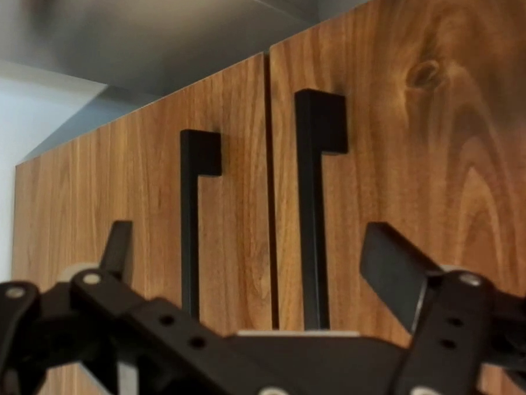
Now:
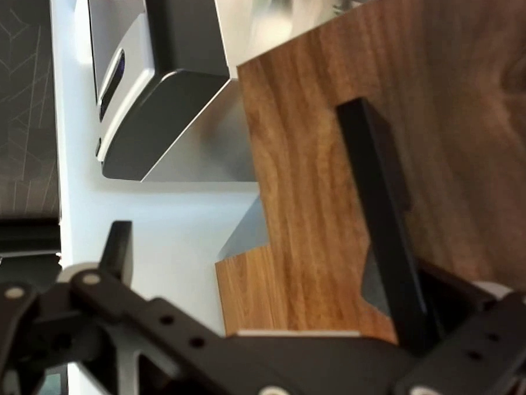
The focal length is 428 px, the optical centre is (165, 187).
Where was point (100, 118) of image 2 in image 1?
out of view
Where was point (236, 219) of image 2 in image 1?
[57, 122]
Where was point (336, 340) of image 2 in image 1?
on the gripper
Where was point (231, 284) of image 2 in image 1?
[25, 191]
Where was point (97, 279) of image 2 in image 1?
on the gripper
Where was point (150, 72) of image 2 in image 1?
out of view
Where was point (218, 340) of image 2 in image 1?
on the gripper
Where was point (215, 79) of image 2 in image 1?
out of view
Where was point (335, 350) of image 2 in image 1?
on the gripper
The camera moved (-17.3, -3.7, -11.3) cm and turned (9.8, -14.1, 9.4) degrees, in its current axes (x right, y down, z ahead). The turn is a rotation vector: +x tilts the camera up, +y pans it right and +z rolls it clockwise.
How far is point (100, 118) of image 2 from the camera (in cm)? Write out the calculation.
In image 1: out of view, so can't triangulate
Estimated depth ≈ 71.0 cm
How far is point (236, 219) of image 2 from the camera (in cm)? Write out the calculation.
In image 1: (57, 122)
Lens distortion: small
Without the rotation = (57, 122) rotated by (-9.8, 14.1, -9.4) degrees = (162, 206)
Parallax in x = 162 - 236 = -74 px
Pixels from centre = 162 - 165 = -3 px
Depth = (focal length * move right - pixels from centre * move ahead) / parallax = (428 * (-17.3) - (-3) * (-11.3)) / (-74) = (-7404.4 - 33.9) / (-74) = -7438.3 / (-74) = 100.5 cm
